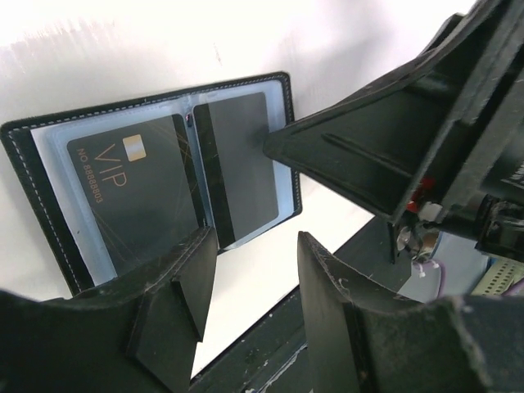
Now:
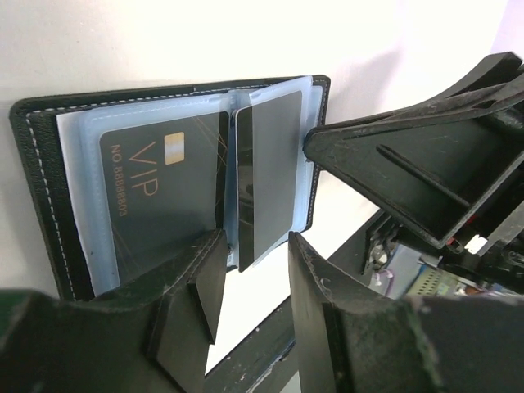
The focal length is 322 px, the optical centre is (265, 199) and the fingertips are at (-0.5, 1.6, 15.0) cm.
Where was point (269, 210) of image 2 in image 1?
[246, 195]
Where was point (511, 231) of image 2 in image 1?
[462, 193]
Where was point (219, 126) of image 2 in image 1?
[174, 127]
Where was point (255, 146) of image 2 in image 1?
[218, 141]
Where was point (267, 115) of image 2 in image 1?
[226, 115]
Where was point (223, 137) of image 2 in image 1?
[182, 135]
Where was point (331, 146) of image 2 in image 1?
[282, 142]
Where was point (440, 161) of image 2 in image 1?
[382, 138]
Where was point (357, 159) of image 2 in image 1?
[307, 150]
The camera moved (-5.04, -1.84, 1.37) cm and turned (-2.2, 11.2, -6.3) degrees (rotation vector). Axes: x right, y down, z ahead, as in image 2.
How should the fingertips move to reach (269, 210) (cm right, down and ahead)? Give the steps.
Match in image 1: (246, 195)
Lens distortion: small
Without the rotation = (246, 195) rotated by (2.2, -11.2, 6.3) degrees = (183, 177)
Parallax in x = 183 - 269 = -86 px
Pixels from centre = 183 - 265 = -82 px
Depth = (focal length · move right - pixels from centre · move ahead) / parallax = (322 · (-5.04) - (-82) · 1.37) / (-86) = (-1622.88 - (-112.34)) / (-86) = -1510.54 / (-86) = 17.6 cm
Right of the camera = (x - centre x) · depth / focal length = (269 - 265) · 17.6 / 322 = 0.2 cm
Down from the camera = (y - centre y) · depth / focal length = (210 - 199) · 17.6 / 322 = 0.6 cm
Offset = (right, down, depth) - fingertips = (0.2, 0.6, 17.6) - (-0.5, 1.6, 15.0) = (0.7, -1.0, 2.6) cm
Would closing now pinch that exact spot? no
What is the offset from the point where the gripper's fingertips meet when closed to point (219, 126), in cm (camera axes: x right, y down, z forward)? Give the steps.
Match in image 1: (174, 127)
Lens distortion: small
Without the rotation = (174, 127) rotated by (2.2, -11.2, 6.3) degrees = (110, 94)
Parallax in x = 110 - 219 = -109 px
Pixels from centre = 110 - 265 = -155 px
Depth = (focal length · move right - pixels from centre · move ahead) / parallax = (322 · (-5.04) - (-155) · 1.37) / (-109) = (-1622.88 - (-212.35)) / (-109) = -1410.53 / (-109) = 12.9 cm
Right of the camera = (x - centre x) · depth / focal length = (219 - 265) · 12.9 / 322 = -1.8 cm
Down from the camera = (y - centre y) · depth / focal length = (126 - 199) · 12.9 / 322 = -2.9 cm
Offset = (right, down, depth) - fingertips = (-1.8, -2.9, 12.9) - (-0.5, 1.6, 15.0) = (-1.3, -4.5, -2.1) cm
Would closing now pinch that exact spot? no
